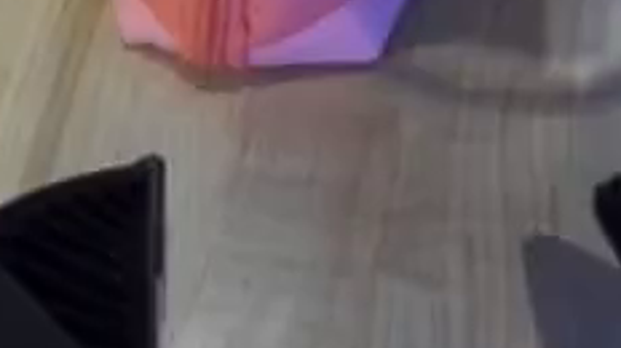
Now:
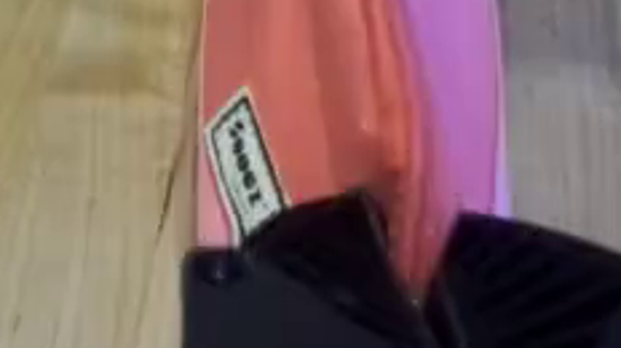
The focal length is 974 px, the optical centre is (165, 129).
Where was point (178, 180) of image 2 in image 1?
out of view
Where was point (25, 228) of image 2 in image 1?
out of view
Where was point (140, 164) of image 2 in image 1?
out of view
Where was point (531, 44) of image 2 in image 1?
out of view
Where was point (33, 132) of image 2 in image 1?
out of view
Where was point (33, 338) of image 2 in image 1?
out of view
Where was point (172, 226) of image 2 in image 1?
out of view
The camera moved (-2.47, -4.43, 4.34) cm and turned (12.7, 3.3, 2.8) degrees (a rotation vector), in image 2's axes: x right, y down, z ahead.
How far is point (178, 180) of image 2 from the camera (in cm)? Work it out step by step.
Same point in image 1: out of view, so can't triangulate
Depth by eye ≈ 29.1 cm
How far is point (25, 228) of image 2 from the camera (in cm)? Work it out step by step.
Same point in image 1: out of view, so can't triangulate
Depth by eye ≈ 28.4 cm
